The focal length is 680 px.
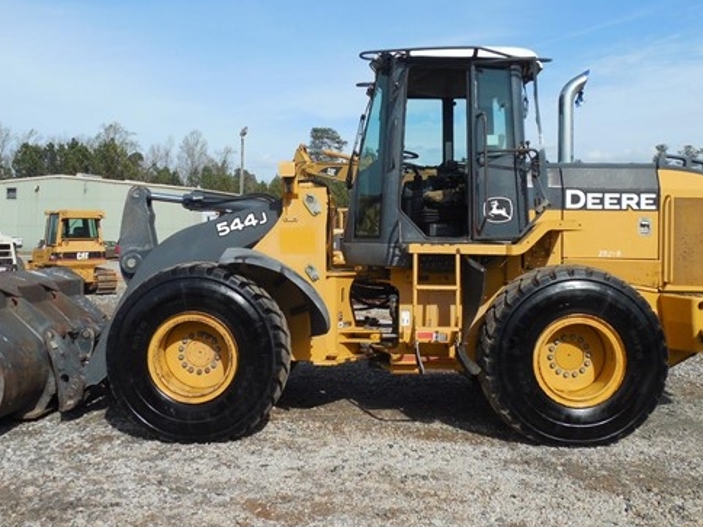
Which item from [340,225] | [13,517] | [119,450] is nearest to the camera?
[13,517]

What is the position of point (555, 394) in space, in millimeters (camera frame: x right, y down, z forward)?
(1485, 950, 5041)

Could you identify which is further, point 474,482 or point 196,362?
point 196,362

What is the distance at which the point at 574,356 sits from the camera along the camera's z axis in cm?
513

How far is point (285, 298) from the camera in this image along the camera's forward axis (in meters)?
5.58

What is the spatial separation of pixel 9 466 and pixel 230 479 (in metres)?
1.45

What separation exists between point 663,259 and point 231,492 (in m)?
3.73

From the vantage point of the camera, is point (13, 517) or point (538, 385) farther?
point (538, 385)

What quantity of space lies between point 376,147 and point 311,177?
0.67 m

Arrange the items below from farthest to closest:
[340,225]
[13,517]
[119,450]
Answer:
[340,225], [119,450], [13,517]

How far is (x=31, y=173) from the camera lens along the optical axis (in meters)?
52.0

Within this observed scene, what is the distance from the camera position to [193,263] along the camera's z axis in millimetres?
5140

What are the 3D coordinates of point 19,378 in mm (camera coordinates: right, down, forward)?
(-2367, 817, 4853)

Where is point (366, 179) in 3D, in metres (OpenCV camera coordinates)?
(0.12, -0.68, 5.49)

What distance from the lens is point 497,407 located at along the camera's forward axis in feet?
16.4

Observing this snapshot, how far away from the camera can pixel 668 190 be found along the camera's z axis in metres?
5.44

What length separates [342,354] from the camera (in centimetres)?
546

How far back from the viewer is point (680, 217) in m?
5.42

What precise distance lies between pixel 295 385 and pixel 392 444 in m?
1.88

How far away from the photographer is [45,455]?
4.59 metres

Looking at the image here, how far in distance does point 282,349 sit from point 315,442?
2.32 feet

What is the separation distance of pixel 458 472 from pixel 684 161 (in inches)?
130

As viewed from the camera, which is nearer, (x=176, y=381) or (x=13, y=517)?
(x=13, y=517)
